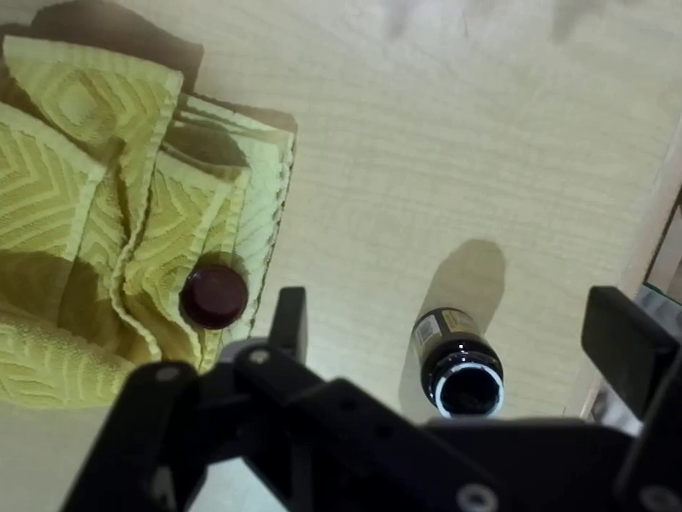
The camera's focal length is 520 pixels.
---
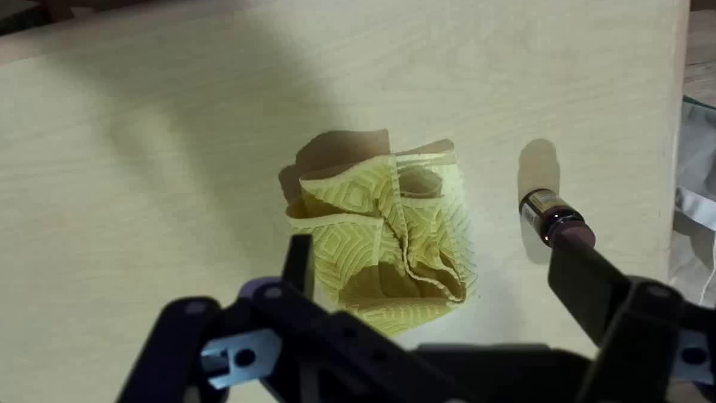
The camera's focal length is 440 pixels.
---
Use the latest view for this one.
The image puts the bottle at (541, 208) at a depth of 476 millimetres.
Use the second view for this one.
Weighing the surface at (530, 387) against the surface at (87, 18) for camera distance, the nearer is the surface at (530, 387).
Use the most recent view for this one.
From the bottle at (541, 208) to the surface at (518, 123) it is 96 millimetres.
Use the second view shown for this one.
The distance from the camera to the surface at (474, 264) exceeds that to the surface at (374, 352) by 434 millimetres.
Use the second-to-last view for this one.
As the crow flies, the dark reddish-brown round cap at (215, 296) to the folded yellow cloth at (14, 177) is 131 millimetres.
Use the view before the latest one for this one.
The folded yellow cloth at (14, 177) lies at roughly 300 millimetres from the camera.
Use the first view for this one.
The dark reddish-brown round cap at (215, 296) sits 330 millimetres from the camera.
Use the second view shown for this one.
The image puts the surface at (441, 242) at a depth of 515 millimetres.
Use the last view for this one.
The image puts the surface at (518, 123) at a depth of 486 millimetres.
